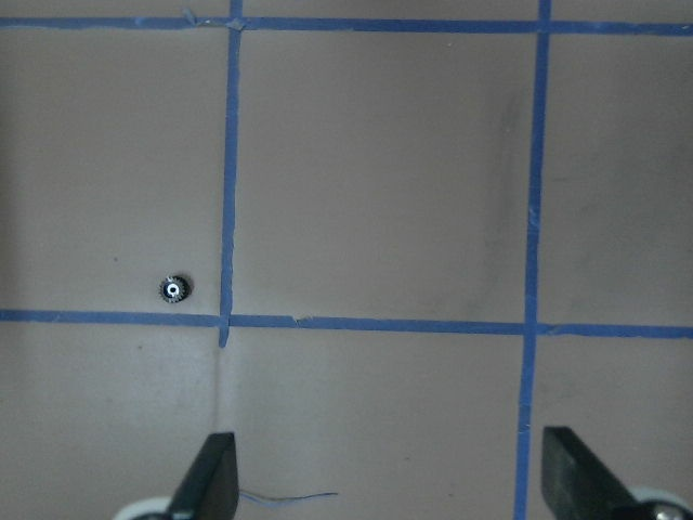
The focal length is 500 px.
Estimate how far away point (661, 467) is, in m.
0.406
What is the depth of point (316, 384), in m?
0.410
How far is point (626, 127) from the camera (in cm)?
39.5
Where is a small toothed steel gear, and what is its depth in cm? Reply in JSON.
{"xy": [174, 289], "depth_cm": 40.8}
